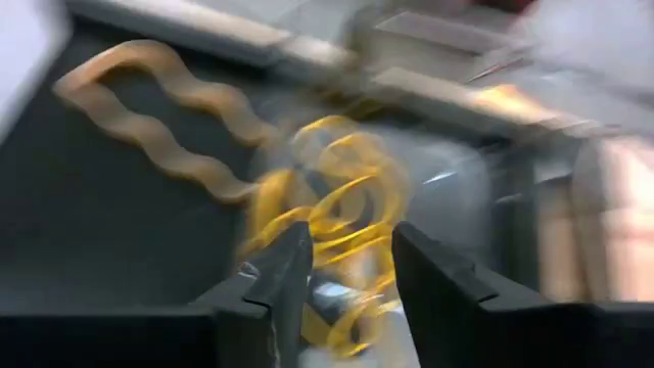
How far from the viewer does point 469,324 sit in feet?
0.20

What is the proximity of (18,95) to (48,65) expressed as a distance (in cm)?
2.9

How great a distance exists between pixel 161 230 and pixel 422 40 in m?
0.23

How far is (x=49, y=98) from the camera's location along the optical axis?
223mm

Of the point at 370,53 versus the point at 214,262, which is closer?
the point at 214,262

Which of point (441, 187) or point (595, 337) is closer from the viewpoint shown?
point (595, 337)

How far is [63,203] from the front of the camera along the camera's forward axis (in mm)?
202

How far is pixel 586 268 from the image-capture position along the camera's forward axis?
0.24 metres

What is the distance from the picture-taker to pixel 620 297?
0.23m

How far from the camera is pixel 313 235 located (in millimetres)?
213

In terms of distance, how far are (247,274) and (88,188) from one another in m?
0.19

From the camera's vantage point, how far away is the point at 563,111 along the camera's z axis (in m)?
0.29

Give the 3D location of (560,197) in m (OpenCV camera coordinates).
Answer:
(0.181, 0.013, 0.252)

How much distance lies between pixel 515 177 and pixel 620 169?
9.9 cm

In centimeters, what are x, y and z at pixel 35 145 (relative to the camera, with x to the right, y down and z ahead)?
(-18.6, -2.3, 21.1)

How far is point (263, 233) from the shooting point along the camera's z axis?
21.5 cm

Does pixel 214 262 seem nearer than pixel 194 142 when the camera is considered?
Yes

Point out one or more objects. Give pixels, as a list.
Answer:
- wavy tan band (146,131)
